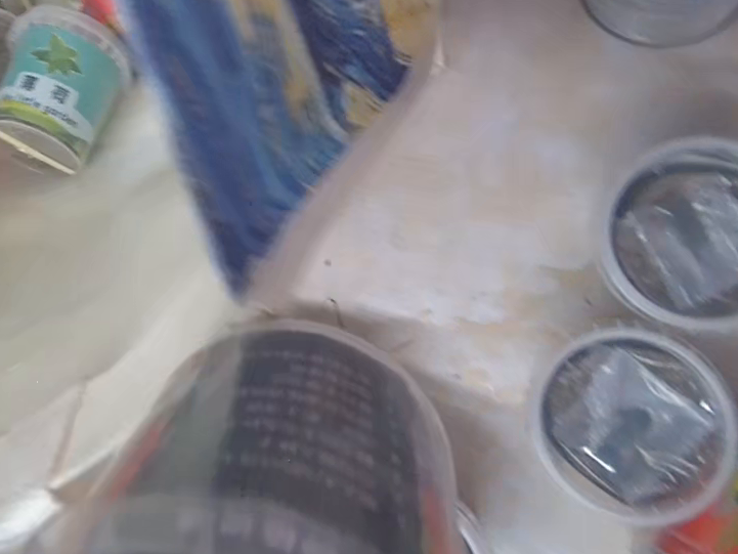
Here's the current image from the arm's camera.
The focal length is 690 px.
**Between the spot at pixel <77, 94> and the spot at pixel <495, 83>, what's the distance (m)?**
0.219

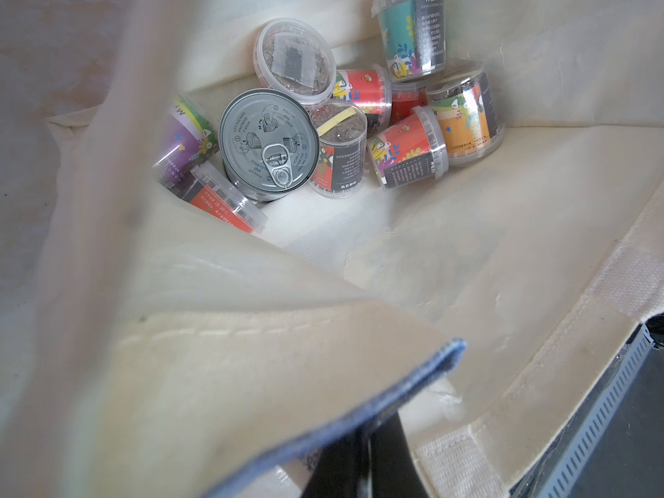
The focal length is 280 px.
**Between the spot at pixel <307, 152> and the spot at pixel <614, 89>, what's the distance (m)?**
0.239

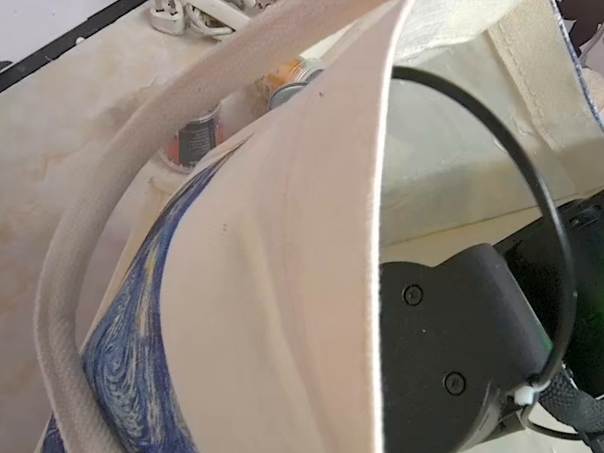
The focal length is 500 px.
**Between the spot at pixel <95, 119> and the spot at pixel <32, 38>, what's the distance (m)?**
0.135

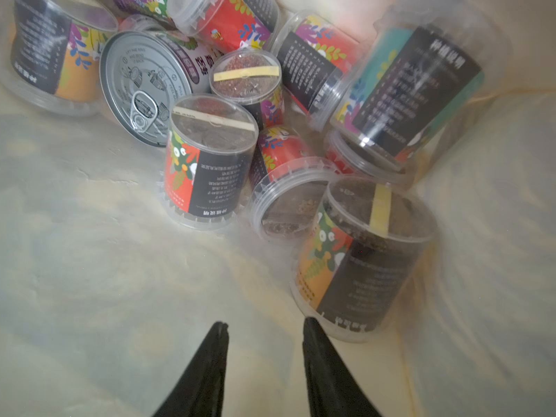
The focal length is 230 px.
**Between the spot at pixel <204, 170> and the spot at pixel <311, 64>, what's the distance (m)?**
0.111

